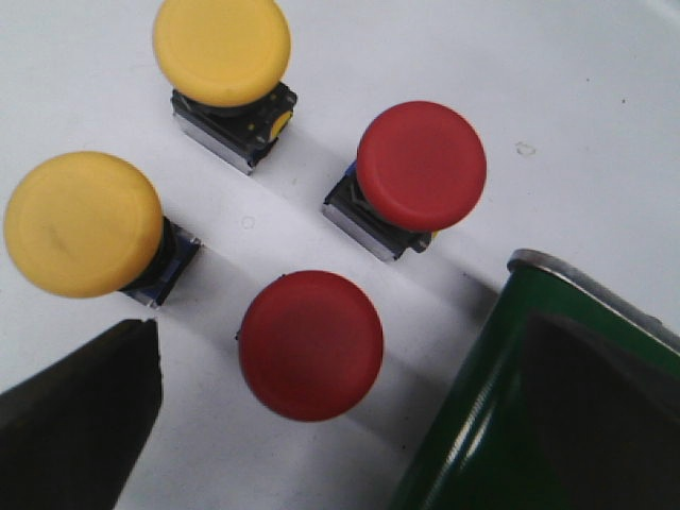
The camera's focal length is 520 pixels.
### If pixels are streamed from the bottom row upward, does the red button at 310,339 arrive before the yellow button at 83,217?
yes

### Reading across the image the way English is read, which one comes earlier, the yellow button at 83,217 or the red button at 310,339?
the yellow button

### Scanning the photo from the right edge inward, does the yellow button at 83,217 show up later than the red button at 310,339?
yes

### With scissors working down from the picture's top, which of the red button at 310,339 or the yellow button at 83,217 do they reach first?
the yellow button

